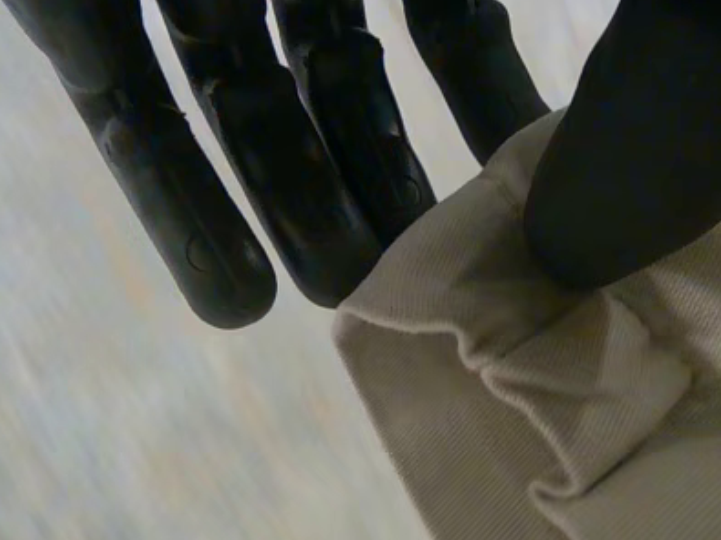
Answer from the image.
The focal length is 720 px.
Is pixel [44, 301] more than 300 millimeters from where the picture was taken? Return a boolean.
True

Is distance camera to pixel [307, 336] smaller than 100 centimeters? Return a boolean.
True

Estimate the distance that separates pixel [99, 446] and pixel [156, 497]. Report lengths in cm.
They're about 6.7 centimeters apart.

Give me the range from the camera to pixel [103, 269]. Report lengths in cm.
66.2 centimeters.

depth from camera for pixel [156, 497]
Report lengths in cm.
I'd say 63.1 centimeters.

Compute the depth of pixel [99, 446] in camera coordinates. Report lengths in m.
Estimated at 0.638 meters.

